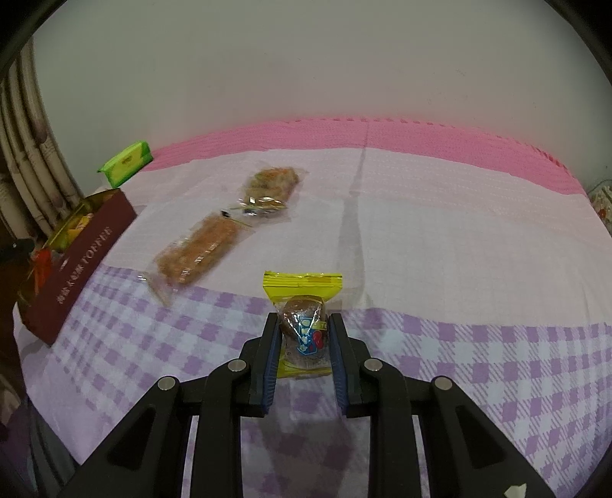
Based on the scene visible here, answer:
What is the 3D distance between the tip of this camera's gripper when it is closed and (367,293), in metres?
0.05

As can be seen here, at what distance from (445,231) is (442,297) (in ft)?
0.23

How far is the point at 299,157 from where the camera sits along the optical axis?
0.30 m

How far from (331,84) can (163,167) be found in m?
0.37

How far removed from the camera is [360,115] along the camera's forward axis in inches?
15.13

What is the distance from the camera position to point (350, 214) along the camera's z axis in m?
0.20

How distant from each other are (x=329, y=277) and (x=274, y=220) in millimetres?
105

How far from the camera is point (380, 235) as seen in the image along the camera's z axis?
0.18 m

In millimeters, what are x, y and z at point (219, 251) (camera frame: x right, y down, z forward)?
(-72, -7, 189)

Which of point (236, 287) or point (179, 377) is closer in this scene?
point (179, 377)

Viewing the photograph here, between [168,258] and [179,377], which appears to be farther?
[168,258]

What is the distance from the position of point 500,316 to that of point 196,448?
0.18 m

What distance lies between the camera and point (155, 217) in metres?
0.26

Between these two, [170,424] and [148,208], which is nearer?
[170,424]

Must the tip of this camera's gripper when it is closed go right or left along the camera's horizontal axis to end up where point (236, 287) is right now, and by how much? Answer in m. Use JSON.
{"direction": "left", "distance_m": 0.051}

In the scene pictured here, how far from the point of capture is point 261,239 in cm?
19.6

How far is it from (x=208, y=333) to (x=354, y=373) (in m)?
0.11

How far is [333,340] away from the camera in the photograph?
98mm

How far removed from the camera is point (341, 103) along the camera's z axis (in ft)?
1.23

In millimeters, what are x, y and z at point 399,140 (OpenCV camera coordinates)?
(144, -182, 307)

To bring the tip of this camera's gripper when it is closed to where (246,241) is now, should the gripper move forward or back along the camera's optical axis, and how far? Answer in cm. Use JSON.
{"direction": "forward", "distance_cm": 6.9}

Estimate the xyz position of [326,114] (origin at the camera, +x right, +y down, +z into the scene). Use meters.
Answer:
(0.041, -0.286, 0.399)

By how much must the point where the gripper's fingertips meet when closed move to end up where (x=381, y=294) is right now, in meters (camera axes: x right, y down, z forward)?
(0.048, -0.015, 0.017)

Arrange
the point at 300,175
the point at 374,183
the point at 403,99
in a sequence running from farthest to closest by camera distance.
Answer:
the point at 403,99, the point at 300,175, the point at 374,183

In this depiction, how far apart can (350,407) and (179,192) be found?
328mm

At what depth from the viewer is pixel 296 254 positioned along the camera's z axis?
179mm

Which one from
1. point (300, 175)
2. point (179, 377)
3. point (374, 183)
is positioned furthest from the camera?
point (300, 175)
